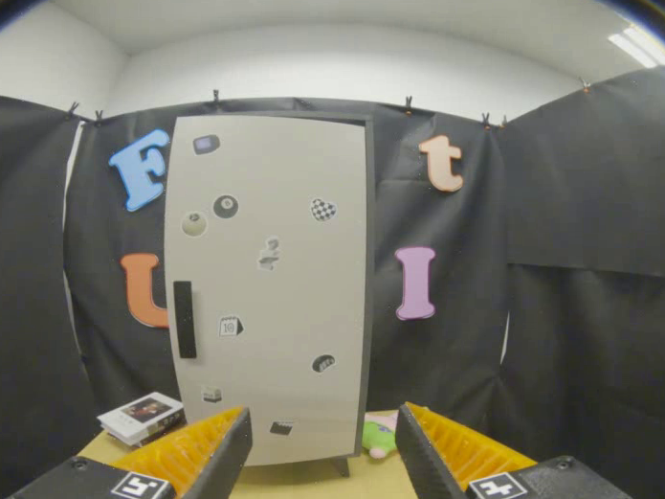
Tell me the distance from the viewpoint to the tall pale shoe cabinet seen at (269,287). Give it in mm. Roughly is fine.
502 mm.
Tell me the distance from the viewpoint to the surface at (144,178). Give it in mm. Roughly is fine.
1079 mm.
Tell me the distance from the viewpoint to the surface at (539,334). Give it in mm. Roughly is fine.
1005 mm.
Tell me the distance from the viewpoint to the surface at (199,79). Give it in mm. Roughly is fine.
1193 mm.
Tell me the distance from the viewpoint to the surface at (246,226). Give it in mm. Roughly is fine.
491 mm.
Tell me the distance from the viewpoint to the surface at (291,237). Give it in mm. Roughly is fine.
517 mm.
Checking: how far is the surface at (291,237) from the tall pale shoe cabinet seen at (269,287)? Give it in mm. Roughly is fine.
103 mm.
